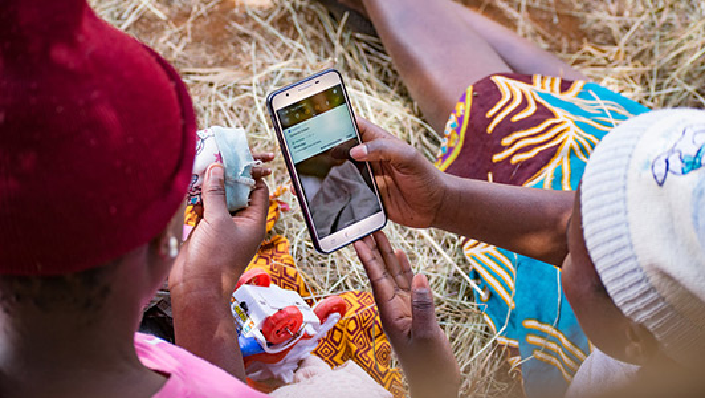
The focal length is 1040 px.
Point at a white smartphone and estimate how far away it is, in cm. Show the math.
Position in the image: (326, 161)
Edges: (302, 80), (350, 242)
Apparent size = sqrt((350 - 302)**2 + (242 - 80)**2) = 169 px
True size ~ 15.0 cm
Distance from the camera = focal length * true size / apparent size = 1040 * 15.0 / 169 = 92.3 cm
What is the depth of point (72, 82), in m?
0.587
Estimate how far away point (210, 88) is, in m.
1.240
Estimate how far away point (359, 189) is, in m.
0.947
